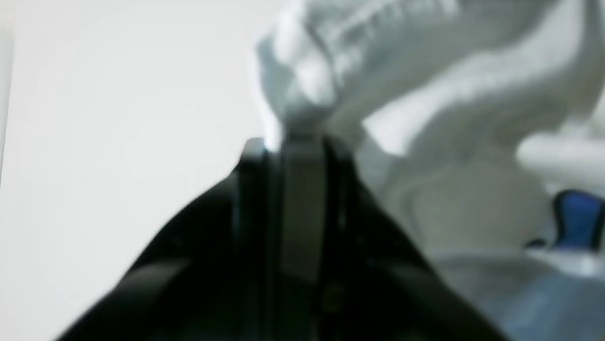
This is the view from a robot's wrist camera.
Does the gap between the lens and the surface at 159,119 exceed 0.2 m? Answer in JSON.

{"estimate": true}

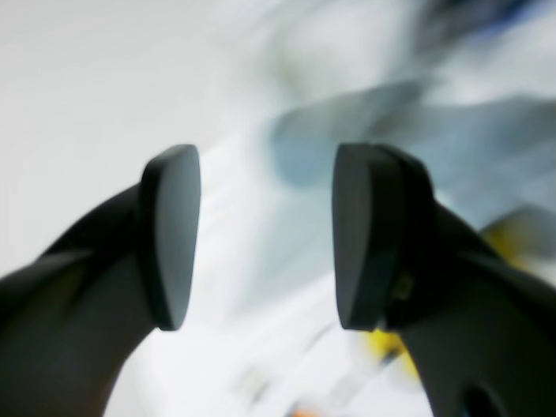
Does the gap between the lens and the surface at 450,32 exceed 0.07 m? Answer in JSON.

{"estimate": true}

